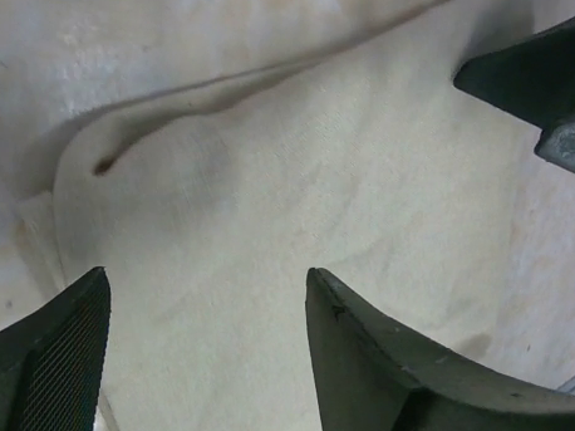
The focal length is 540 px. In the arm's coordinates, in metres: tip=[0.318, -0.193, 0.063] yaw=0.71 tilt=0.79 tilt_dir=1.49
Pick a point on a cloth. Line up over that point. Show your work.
Cloth: pixel (345, 175)
Where the gripper would land: (129, 231)
Error right in the picture ≈ 0.103 m
Error up in the picture ≈ 0.004 m
Picture right, in the arm's axes = (cos(yaw), sin(yaw)) = (cos(0.71), sin(0.71)) = (0.758, 0.652)
Picture up, in the arm's axes = (-sin(yaw), cos(yaw)) = (-0.652, 0.758)
Move = error right × picture right + error up × picture up = 0.103 × (0.758, 0.652) + 0.004 × (-0.652, 0.758) = (0.075, 0.070) m
Goal = tip + move = (0.318, -0.193) + (0.075, 0.070) = (0.393, -0.123) m
Distance to move = √(0.075² + 0.070²) = 0.103 m
Lined up already (within 0.02 m)? 0.103 ≥ 0.02, so no
